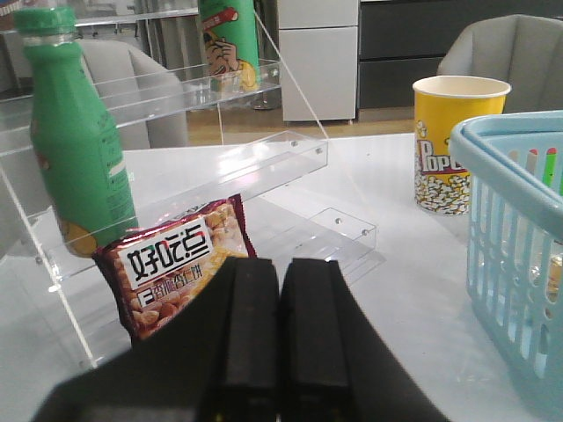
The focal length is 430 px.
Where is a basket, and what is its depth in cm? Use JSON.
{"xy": [526, 198], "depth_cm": 27.8}
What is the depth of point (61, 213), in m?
0.363
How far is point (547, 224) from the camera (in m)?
0.258
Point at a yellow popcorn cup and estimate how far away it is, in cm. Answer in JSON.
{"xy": [446, 100], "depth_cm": 53.8}
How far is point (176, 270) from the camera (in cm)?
37.5
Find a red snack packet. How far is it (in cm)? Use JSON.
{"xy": [155, 268], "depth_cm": 36.3}
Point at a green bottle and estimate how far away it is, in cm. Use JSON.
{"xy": [75, 135], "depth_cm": 33.6}
